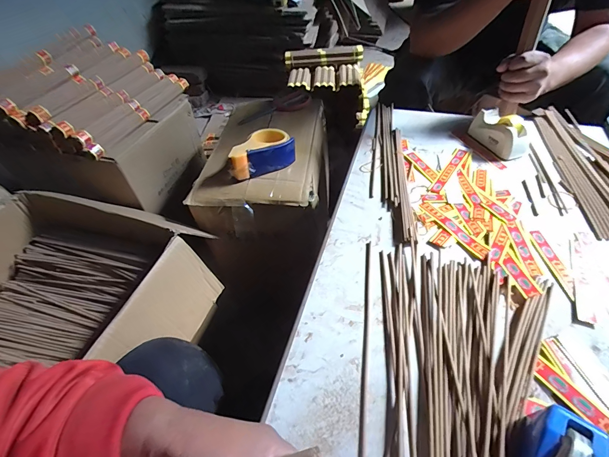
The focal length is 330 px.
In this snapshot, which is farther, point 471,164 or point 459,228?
point 471,164

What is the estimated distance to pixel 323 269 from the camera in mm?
507

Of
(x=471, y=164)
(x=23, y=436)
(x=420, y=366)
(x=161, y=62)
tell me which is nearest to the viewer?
(x=23, y=436)

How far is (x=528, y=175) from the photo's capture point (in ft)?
1.998

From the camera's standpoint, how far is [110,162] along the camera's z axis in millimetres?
741

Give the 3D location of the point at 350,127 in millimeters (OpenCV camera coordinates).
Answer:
(186, -409, 1333)

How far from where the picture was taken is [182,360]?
1.410 ft

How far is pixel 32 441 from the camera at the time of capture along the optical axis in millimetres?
238

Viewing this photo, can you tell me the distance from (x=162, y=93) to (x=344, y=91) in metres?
0.659

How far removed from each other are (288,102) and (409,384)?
2.472 feet

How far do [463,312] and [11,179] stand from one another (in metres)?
1.160

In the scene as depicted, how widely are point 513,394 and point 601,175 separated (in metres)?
0.470

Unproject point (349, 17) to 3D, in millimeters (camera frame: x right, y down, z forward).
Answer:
(227, -1065, 1663)

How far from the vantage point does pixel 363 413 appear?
37.2 cm

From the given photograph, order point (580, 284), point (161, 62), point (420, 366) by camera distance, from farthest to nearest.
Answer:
point (161, 62) → point (580, 284) → point (420, 366)

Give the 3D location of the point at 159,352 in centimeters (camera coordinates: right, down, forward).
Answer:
(-19.0, 16.3, 43.3)

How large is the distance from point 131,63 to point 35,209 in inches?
16.71

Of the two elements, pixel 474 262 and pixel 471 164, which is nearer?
pixel 474 262

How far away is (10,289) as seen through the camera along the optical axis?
2.275ft

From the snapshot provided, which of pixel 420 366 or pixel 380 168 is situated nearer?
pixel 420 366

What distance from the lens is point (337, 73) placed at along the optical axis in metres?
1.314

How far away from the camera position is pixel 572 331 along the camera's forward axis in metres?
0.417

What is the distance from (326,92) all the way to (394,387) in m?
1.114
